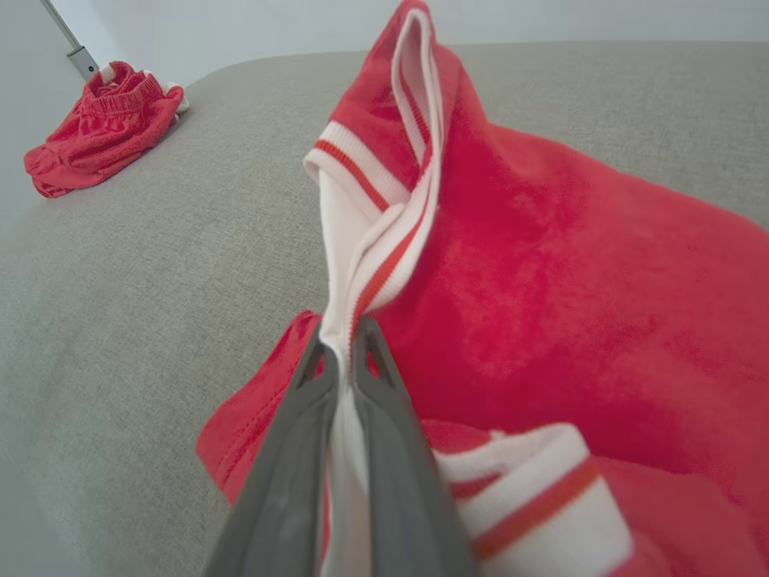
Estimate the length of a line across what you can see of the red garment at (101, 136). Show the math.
Physical size ≈ 16.2 cm
Edges: (49, 197), (153, 76)
Size in the image = √((153 − 49)² + (197 − 76)²) = 160 px
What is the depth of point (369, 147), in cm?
11.9
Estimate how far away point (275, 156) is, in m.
0.28
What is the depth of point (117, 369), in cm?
22.0
